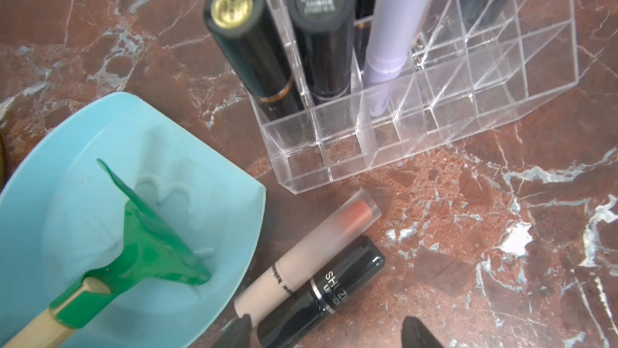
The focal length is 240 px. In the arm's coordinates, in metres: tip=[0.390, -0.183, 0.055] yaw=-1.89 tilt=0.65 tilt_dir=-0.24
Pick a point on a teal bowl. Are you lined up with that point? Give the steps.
Teal bowl: at (55, 223)
Spot straight below the gripper: (327, 310)
Error right in the image ≈ -0.175 m
Error up in the image ≈ 0.044 m
Image right, in the arm's axes = (cos(yaw), sin(yaw)) = (cos(-1.89), sin(-1.89)) = (-0.314, -0.949)
Image up, in the arm's axes = (-sin(yaw), cos(yaw)) = (0.949, -0.314)
Move = error right × image right + error up × image up = -0.175 × (-0.314, -0.949) + 0.044 × (0.949, -0.314) = (0.097, 0.152) m
Goal = tip + move = (0.390, -0.183) + (0.097, 0.152) = (0.487, -0.031) m
Distance to move = √(0.097² + 0.152²) = 0.180 m
Lined up (within 0.02 m)? 0.180 ≥ 0.02, so no
